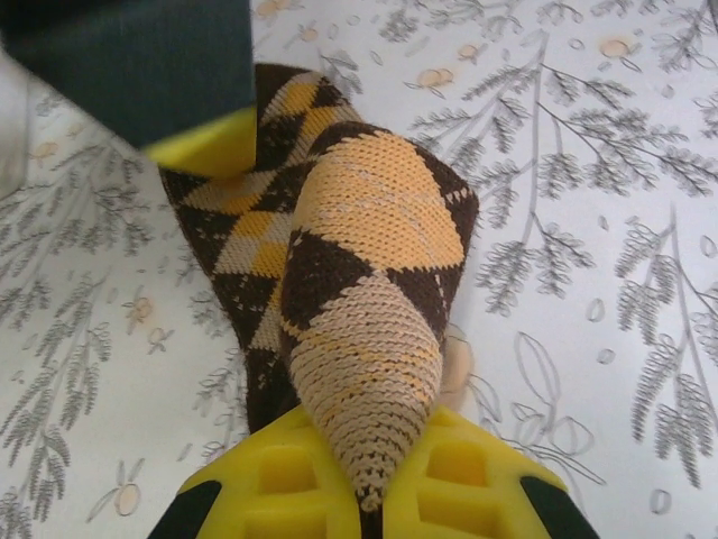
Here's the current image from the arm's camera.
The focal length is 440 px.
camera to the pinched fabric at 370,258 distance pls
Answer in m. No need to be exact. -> Its depth is about 0.08 metres.
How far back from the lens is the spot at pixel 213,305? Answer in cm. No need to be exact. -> Maybe 16 centimetres.
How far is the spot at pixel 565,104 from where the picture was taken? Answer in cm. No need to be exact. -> Maybe 16 centimetres.
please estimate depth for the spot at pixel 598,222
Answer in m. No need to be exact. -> I'd say 0.13 metres.
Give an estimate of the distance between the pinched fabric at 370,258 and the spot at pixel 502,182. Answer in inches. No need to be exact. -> Estimated: 3 inches.
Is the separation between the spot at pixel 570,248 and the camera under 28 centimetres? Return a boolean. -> True
